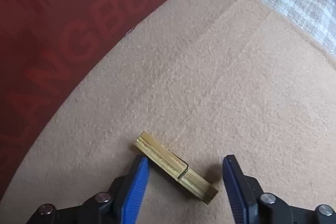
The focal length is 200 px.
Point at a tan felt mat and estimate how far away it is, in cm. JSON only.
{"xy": [248, 64], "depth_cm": 14.8}
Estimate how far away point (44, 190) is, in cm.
11.4
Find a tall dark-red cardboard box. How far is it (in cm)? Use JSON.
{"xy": [54, 39], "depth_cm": 8.8}
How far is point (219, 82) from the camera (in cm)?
14.2
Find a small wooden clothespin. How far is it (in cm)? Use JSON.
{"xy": [176, 167], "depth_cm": 11.4}
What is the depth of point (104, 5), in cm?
10.4
